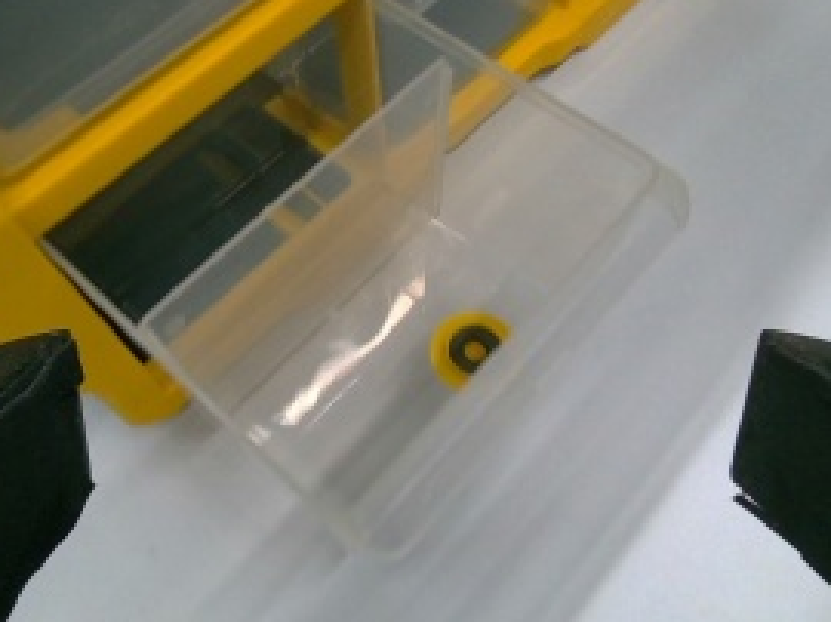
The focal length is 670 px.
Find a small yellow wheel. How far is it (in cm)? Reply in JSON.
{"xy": [469, 334], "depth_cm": 23.4}
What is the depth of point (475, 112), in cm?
19.8
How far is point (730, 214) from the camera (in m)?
0.276
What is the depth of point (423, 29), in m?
0.189
